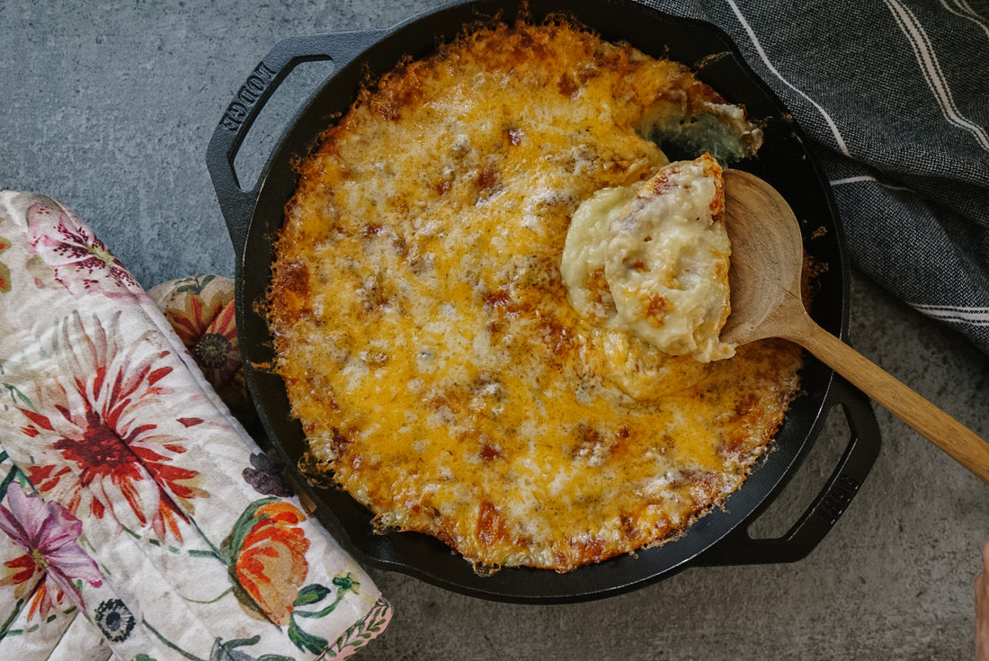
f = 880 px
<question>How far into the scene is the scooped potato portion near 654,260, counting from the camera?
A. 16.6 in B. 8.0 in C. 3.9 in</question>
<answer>A</answer>
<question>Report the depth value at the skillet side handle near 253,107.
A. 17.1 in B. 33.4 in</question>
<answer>A</answer>
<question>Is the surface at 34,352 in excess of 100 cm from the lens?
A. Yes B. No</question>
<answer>B</answer>
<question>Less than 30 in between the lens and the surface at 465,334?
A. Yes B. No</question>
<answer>A</answer>
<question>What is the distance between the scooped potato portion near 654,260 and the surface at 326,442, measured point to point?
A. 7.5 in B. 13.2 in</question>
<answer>A</answer>
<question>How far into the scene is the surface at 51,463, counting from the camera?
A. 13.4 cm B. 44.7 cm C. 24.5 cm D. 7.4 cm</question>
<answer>B</answer>
